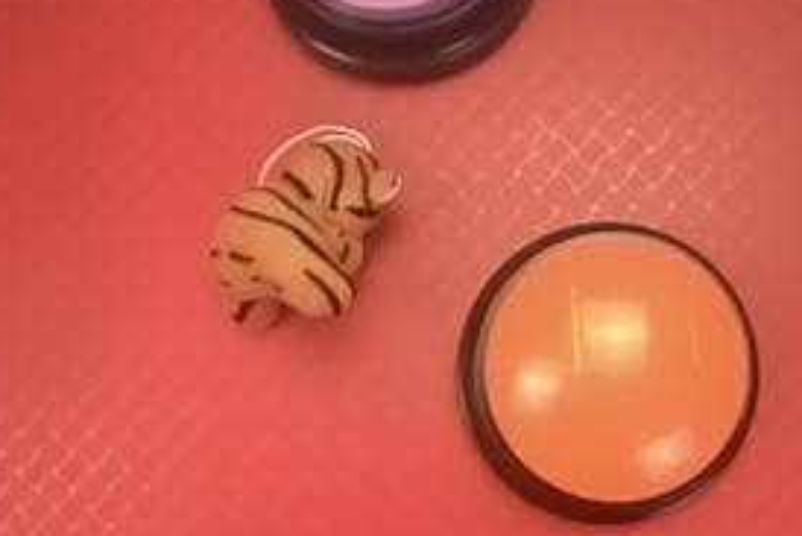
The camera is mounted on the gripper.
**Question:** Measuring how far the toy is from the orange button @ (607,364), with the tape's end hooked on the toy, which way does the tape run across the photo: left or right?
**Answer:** right

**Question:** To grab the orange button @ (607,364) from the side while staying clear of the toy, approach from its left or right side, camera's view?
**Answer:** right

